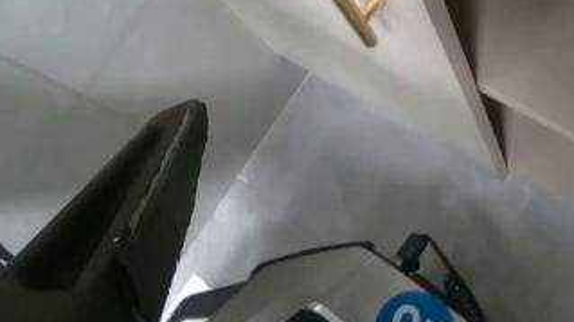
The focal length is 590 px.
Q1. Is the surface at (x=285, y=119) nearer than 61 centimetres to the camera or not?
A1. no

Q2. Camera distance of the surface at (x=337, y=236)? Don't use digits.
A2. ninety-nine centimetres

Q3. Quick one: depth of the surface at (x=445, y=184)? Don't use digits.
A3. ninety-three centimetres

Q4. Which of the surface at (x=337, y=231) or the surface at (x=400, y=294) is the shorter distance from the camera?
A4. the surface at (x=400, y=294)

